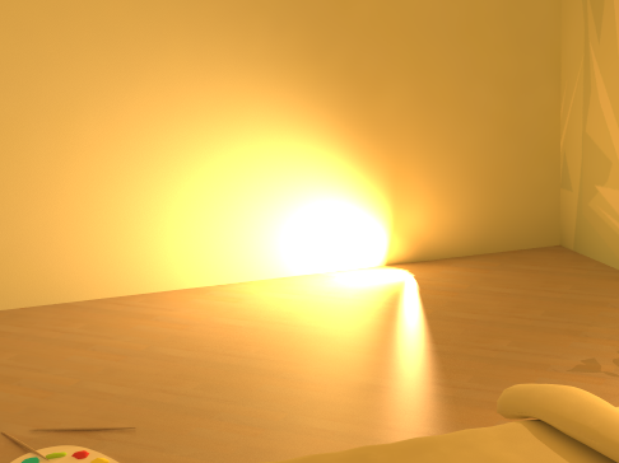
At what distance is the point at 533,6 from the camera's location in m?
5.09

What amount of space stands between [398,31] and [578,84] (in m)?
0.86

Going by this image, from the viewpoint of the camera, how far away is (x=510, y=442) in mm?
2101

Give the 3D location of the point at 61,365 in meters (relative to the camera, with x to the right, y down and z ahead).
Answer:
(-0.87, 0.47, 3.95)

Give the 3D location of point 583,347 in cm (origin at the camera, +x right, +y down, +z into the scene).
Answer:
(95, 40, 390)

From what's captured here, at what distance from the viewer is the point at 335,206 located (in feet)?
16.4

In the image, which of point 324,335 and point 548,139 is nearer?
point 324,335

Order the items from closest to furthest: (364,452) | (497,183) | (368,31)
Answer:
(364,452) → (368,31) → (497,183)

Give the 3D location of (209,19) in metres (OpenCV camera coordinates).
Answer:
(-0.41, -0.88, 4.69)

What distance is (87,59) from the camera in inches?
180

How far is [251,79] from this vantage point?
15.7 ft

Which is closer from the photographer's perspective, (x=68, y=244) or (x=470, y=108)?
(x=68, y=244)

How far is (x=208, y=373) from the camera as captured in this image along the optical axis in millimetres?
3809

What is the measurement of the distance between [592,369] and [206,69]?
2048 mm

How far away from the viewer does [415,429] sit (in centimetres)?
326

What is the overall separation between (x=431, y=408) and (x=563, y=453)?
4.54ft

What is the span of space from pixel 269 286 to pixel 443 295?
30.1 inches

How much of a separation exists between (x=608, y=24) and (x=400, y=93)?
925 millimetres

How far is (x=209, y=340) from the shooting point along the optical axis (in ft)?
13.7

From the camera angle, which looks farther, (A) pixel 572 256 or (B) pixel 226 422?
(A) pixel 572 256

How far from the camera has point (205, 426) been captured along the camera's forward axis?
335 centimetres

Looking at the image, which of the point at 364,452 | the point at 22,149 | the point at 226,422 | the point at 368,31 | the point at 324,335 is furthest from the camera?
the point at 368,31

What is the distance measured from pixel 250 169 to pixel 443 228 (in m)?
0.96
